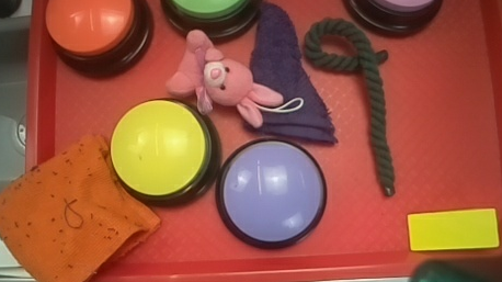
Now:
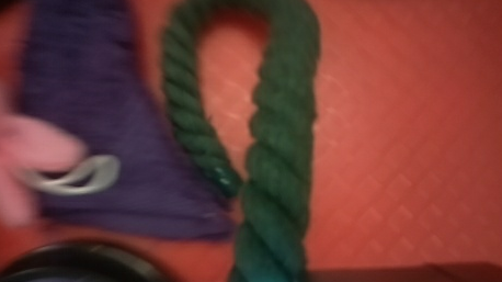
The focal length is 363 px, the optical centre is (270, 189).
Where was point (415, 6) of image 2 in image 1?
[412, 45]
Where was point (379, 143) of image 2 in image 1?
[397, 102]
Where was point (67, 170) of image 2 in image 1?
[278, 105]
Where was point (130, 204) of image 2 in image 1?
[301, 120]
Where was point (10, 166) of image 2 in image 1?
[254, 102]
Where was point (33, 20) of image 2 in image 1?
[257, 46]
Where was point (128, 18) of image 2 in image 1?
[296, 47]
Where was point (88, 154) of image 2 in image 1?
[284, 100]
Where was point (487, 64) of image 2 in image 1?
[444, 70]
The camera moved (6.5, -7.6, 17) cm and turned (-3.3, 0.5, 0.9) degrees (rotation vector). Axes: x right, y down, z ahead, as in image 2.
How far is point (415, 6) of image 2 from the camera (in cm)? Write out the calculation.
In image 1: (412, 45)
Lens distortion: too large to triangulate
Depth ≈ 13.0 cm
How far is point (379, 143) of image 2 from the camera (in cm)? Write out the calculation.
In image 1: (397, 102)
Lens distortion: small
With the camera's turn undone = (397, 102) rotated by (3.3, -0.5, -0.9) degrees = (394, 78)
Disparity in y = 78 − 143 = -65 px
Pixels from centre = 78 − 189 = -111 px
Depth = (focal length × move down − pixels from centre × move ahead) ÷ disparity = (363 × (-7.6) − (-111) × 17) ÷ (-65) = (-2758.8 − (-1887)) ÷ (-65) = -871.8 ÷ (-65) = 13.4 cm
